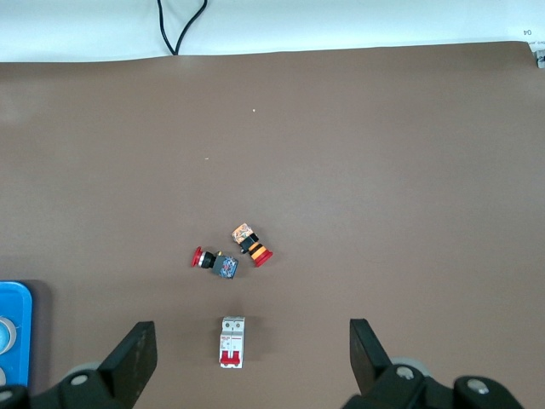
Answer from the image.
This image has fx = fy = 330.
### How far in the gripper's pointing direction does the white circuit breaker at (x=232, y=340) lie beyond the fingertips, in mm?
345 mm

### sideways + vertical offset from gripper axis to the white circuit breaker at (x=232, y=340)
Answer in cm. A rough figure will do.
5 cm left / 20 cm down

